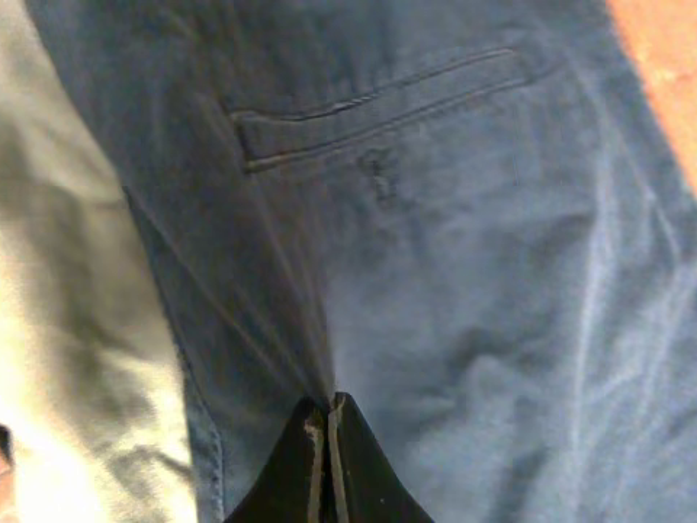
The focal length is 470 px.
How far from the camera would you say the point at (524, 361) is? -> 163 mm
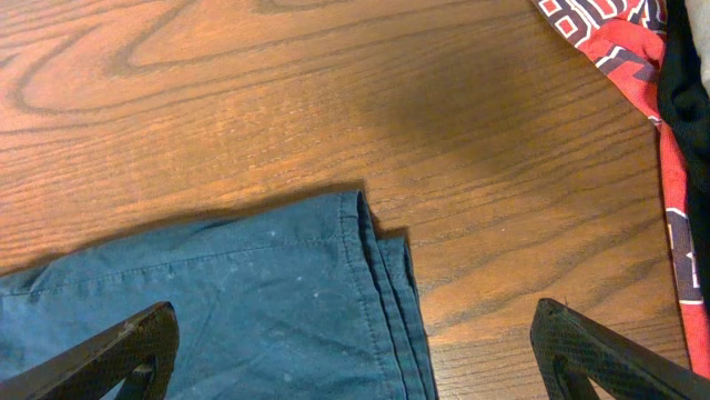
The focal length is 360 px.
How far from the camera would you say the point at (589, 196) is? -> 206 mm
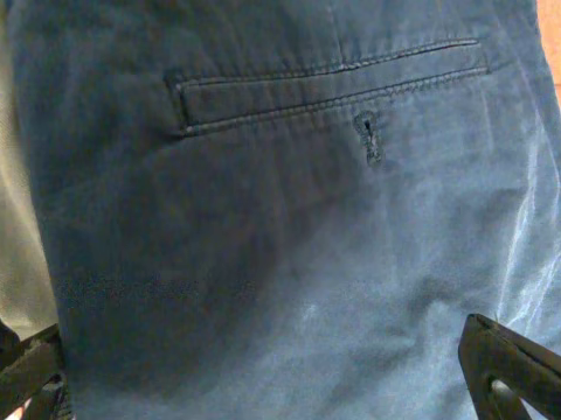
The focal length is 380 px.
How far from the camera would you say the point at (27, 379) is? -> 72 mm
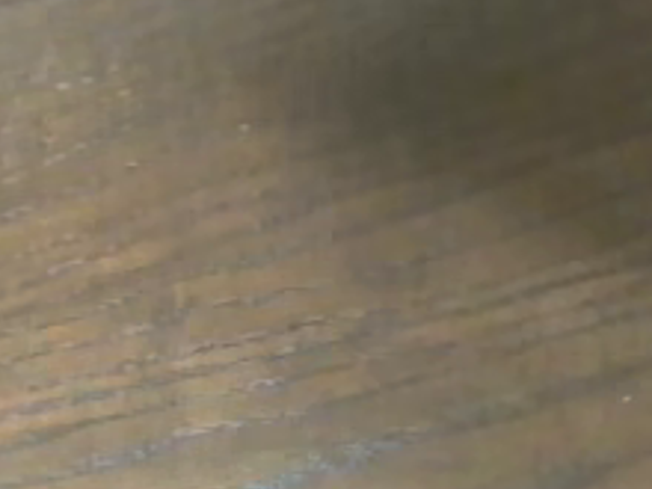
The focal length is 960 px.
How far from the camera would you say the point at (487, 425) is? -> 223 mm
